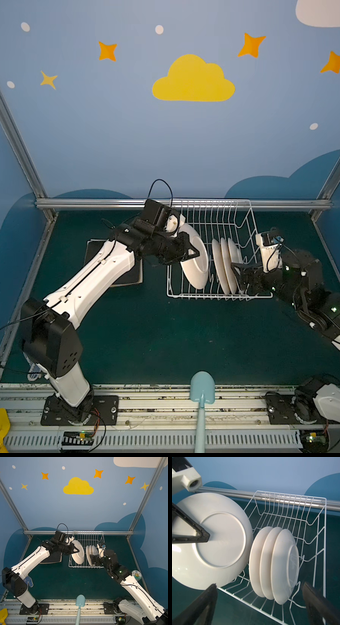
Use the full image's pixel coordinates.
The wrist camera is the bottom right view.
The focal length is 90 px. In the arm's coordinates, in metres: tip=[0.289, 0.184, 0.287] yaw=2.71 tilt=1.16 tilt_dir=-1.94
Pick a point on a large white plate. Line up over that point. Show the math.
Large white plate: at (221, 547)
Spot straight below the gripper: (267, 607)
Offset right in the picture ≈ -0.078 m
Offset up in the picture ≈ 0.082 m
Picture right, in the arm's axes = (cos(yaw), sin(yaw)) = (cos(2.71), sin(2.71)) = (-0.908, 0.418)
Picture up, in the arm's axes = (-sin(yaw), cos(yaw)) = (-0.418, -0.908)
Move = offset right × picture right + offset up × picture up = -0.078 × (-0.908, 0.418) + 0.082 × (-0.418, -0.908) = (0.037, -0.107) m
New position = tip + move = (0.289, 0.184) + (0.037, -0.107) = (0.326, 0.077) m
Distance to move = √(0.037² + (-0.107)²) = 0.113 m
Already lined up (within 0.02 m)? 0.113 ≥ 0.02, so no
